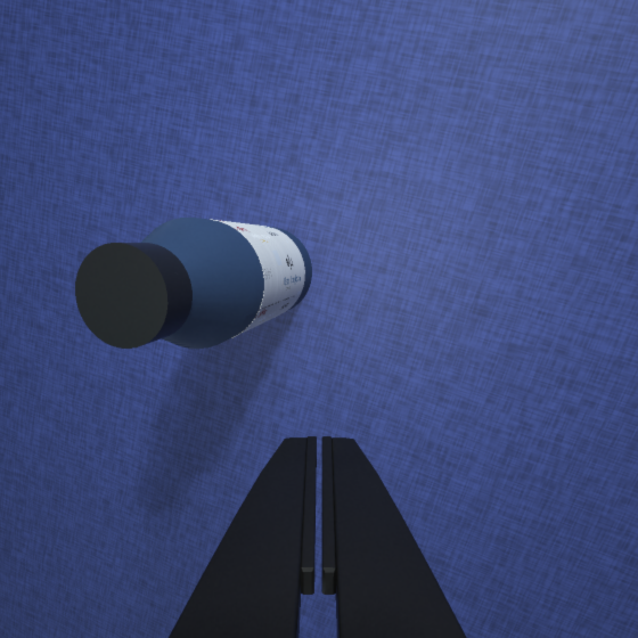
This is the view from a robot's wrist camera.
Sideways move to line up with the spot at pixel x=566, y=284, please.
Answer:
That's 11.8 centimetres to the right.
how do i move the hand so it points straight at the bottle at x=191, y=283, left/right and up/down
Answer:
It needs 3.9 centimetres to the left and 3.3 centimetres up.
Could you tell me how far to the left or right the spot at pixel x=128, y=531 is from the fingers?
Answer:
13.2 centimetres to the left or so.
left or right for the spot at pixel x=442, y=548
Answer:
For the spot at pixel x=442, y=548, it's right.
